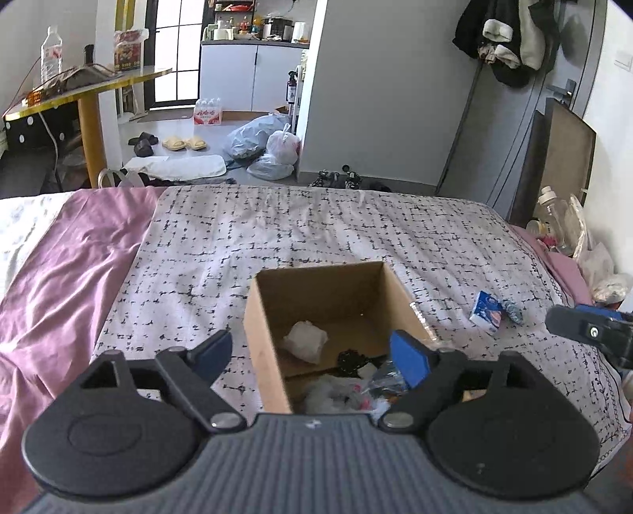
Depth-wise, of the white wad at (306,341) and the open cardboard box at (261,316), the nearer is the open cardboard box.
Comparing the yellow table at (87,91) with the pink sheet at (59,277), the object at greater depth is the yellow table.
The blue tissue pack at (488,316) and the open cardboard box at (261,316) are 353 millimetres apart.
